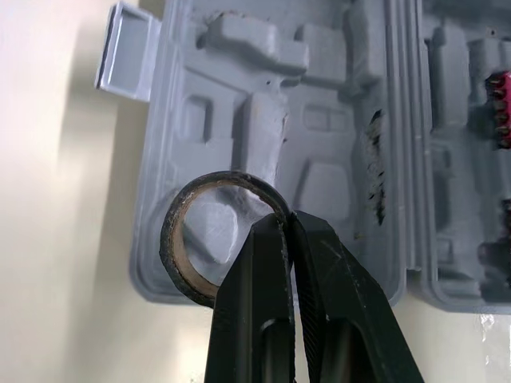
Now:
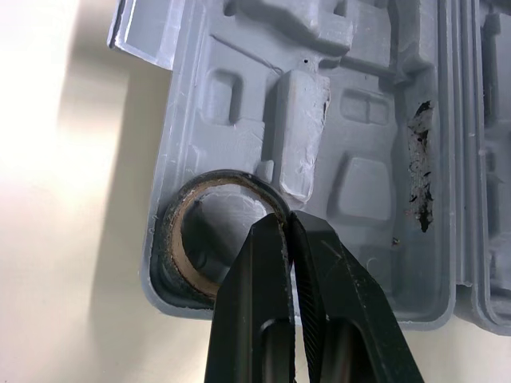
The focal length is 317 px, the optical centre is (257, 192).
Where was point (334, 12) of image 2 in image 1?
[294, 37]
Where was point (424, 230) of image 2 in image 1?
[380, 224]
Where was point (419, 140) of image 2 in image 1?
[374, 144]
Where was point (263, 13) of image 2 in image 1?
[228, 45]
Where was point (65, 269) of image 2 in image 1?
[70, 269]
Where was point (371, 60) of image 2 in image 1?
[328, 77]
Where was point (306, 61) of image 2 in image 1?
[268, 82]
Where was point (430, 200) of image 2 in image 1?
[383, 197]
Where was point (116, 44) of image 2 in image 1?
[101, 86]
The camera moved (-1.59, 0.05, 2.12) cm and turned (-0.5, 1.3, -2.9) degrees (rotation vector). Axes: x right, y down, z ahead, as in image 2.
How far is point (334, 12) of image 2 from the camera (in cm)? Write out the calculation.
Same point in image 1: (294, 37)
Lens distortion: small
Corrected for the turn = (294, 37) rotated by (0.5, -1.3, 2.9) degrees = (295, 36)
Shift in x = 295 - 334 = -39 px
Pixels from centre = 295 - 257 = 38 px
Depth = (focal length * move right - pixels from centre * move ahead) / shift = (317 * (-1.59) - 38 * 2.12) / (-39) = (-504.03 - 80.56) / (-39) = -584.59 / (-39) = 15.0 cm
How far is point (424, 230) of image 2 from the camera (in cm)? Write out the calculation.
Same point in image 1: (380, 224)
Lens distortion: small
Corrected for the turn = (380, 224) rotated by (0.5, -1.3, 2.9) degrees = (370, 227)
Shift in x = 370 - 424 = -54 px
Pixels from centre = 370 - 257 = 113 px
Depth = (focal length * move right - pixels from centre * move ahead) / shift = (317 * (-1.59) - 113 * 2.12) / (-54) = (-504.03 - 239.56) / (-54) = -743.59 / (-54) = 13.8 cm
